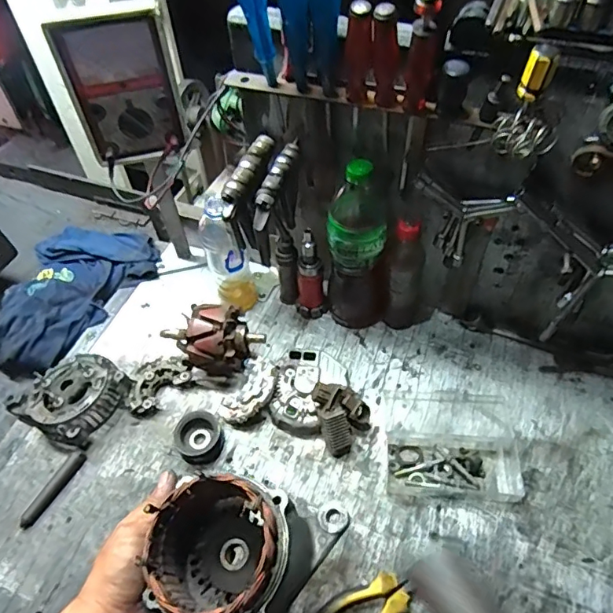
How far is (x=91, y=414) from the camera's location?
67.6 cm

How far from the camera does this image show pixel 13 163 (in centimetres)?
143.8

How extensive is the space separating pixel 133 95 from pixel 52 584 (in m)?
0.575

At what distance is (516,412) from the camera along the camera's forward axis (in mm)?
669

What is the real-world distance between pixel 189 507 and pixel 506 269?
48.7 cm

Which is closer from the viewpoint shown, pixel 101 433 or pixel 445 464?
pixel 445 464

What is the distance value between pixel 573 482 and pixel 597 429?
0.282ft

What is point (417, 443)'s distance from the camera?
0.641 m

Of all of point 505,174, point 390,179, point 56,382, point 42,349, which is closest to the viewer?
point 505,174

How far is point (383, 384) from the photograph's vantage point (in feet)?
2.316

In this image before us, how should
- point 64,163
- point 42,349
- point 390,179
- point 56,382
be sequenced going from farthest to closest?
1. point 64,163
2. point 42,349
3. point 56,382
4. point 390,179

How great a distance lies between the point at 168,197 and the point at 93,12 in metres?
0.289

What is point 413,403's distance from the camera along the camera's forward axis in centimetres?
68.6

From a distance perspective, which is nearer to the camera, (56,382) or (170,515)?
(170,515)

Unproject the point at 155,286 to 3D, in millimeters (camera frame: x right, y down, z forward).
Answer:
(-253, -34, 845)

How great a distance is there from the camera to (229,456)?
655 mm

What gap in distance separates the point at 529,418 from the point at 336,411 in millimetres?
257

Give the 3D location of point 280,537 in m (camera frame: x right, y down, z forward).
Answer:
(-0.021, 0.193, 0.422)

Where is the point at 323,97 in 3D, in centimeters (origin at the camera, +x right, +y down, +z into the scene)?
(1.8, -22.0, 53.1)

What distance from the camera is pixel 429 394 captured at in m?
0.692

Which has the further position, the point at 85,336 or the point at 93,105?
the point at 85,336

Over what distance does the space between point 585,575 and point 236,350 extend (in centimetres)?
48.6

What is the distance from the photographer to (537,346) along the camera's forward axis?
2.411 feet
